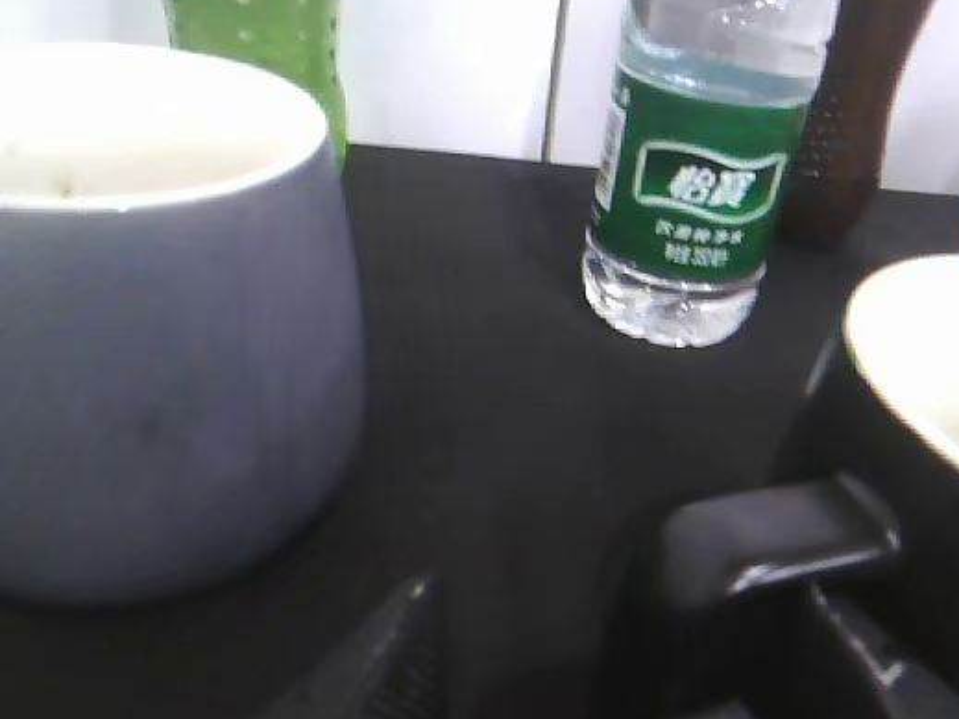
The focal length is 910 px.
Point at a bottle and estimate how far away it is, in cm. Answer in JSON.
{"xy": [721, 65], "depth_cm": 24.4}
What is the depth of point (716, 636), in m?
0.112
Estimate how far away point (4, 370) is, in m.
0.134
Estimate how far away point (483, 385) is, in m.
0.251
